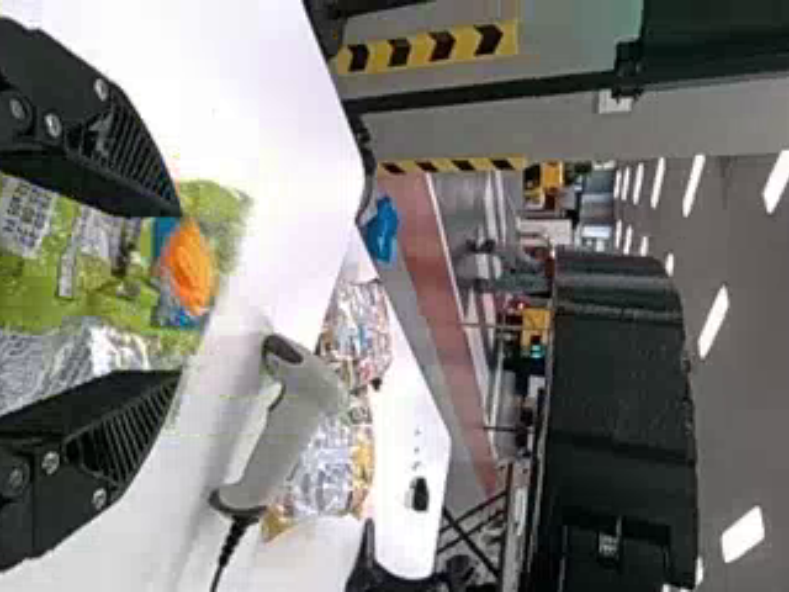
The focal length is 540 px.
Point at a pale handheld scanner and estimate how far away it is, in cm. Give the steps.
Location: (314, 400)
Edges: (254, 519), (311, 353)
Size in the image = sqrt((311 - 254)**2 + (519 - 353)**2) = 176 px
Actual size ~ 14.2 cm
Distance = focal length * actual size / size in the image = 540 * 14.2 / 176 = 43.6 cm
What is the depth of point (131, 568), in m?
0.361
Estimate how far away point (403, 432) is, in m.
1.117
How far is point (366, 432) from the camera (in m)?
0.712
